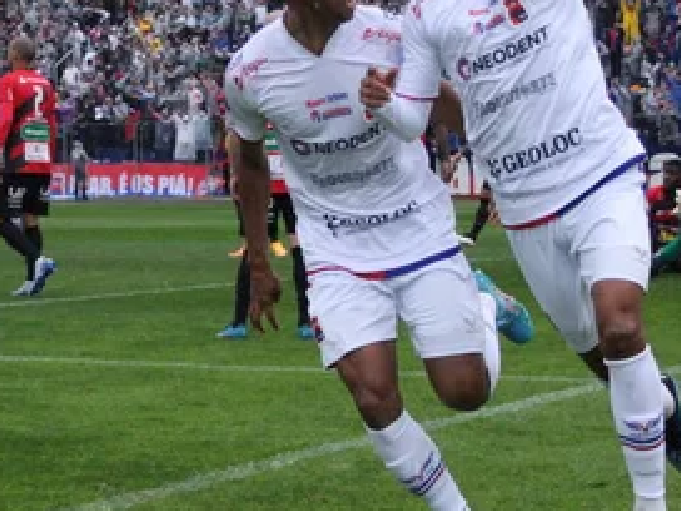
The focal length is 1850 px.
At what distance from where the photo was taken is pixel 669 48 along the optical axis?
40.6m

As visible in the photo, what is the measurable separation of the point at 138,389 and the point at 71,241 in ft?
49.3

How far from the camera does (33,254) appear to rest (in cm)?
1663

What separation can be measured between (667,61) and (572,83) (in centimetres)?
3444

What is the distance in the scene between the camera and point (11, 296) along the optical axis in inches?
649

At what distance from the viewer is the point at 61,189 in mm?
43078

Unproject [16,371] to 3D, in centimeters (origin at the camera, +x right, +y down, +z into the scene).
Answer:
(-198, 71, 1120)

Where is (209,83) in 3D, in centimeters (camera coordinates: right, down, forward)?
(-308, -403, 4330)

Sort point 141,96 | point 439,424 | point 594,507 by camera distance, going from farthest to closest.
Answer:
point 141,96 → point 439,424 → point 594,507

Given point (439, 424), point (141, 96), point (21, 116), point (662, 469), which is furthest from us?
point (141, 96)

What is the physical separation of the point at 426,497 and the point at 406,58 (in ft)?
4.77

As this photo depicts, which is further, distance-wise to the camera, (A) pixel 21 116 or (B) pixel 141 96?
(B) pixel 141 96

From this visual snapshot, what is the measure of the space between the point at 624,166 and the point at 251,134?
1.38m

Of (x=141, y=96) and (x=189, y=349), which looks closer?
(x=189, y=349)

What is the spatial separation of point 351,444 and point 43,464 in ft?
4.59

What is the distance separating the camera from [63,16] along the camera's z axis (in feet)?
171

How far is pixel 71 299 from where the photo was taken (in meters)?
16.2

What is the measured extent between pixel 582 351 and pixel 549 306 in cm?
30

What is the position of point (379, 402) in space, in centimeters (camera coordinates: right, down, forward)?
(13, 48, 606)

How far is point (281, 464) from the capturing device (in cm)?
790

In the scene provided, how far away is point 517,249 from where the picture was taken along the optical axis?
6265 millimetres

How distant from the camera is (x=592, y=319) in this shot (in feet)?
20.4
